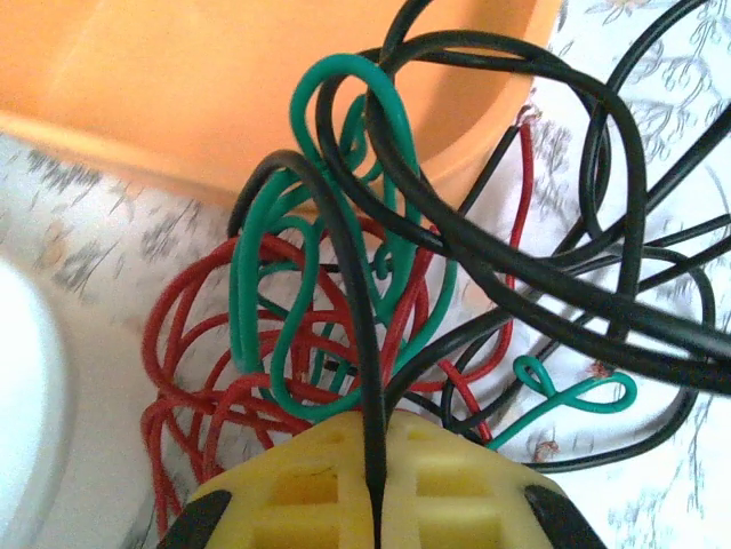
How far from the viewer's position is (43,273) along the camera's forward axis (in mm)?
199

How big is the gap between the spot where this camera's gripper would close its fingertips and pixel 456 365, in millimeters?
61

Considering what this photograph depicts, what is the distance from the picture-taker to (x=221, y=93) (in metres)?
0.20

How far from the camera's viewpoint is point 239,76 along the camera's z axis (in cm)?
20.2

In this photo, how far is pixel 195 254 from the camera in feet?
0.61

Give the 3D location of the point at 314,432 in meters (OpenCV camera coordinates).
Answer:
(-0.010, 0.029, 0.082)

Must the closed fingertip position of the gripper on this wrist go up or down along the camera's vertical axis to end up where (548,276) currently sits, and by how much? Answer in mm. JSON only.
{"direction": "up", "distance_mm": 34}

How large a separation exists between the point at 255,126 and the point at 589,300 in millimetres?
171

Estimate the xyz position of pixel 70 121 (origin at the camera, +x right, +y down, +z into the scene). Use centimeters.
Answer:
(-14.2, -7.3, 20.9)

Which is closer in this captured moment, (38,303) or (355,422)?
(355,422)

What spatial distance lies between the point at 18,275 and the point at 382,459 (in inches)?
8.12

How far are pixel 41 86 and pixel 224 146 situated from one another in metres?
0.09

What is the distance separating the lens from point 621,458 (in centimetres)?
13.2

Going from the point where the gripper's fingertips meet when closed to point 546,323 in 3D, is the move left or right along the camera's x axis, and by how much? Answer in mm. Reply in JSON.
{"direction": "right", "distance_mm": 22}

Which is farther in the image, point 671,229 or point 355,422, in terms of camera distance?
point 671,229

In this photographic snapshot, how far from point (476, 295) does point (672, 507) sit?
83 mm

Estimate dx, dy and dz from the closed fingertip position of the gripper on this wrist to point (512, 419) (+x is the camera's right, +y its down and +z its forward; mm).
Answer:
(44, 12, 49)

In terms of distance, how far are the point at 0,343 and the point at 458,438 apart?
207 millimetres

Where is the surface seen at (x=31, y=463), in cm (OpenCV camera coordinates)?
(-13.2, 7.3, 17.2)

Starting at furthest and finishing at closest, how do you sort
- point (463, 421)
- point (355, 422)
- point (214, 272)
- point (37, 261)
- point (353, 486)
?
point (37, 261)
point (214, 272)
point (463, 421)
point (355, 422)
point (353, 486)

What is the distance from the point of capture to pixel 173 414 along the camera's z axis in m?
0.16

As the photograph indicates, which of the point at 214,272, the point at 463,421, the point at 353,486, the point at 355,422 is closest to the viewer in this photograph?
the point at 353,486

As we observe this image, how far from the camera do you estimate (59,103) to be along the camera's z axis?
208 millimetres

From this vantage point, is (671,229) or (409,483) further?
(671,229)

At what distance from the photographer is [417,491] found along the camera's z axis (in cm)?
7.1

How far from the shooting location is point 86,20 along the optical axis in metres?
0.21
